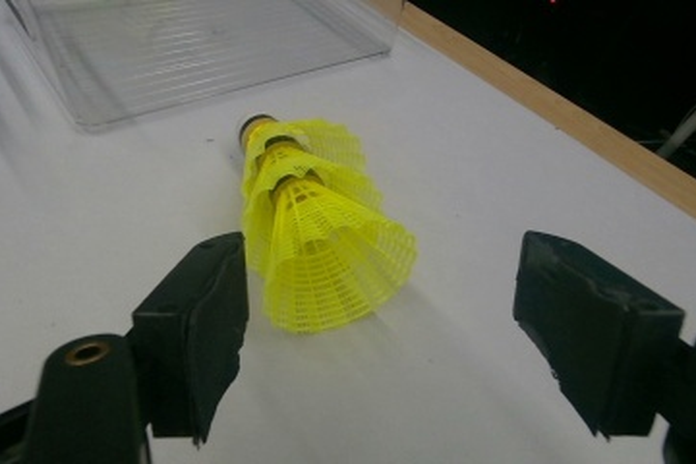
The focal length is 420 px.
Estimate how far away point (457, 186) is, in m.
0.269
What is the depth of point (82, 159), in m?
0.228
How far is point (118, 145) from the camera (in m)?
0.240
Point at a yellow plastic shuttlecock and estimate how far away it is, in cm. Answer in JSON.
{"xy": [329, 252], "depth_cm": 20.2}
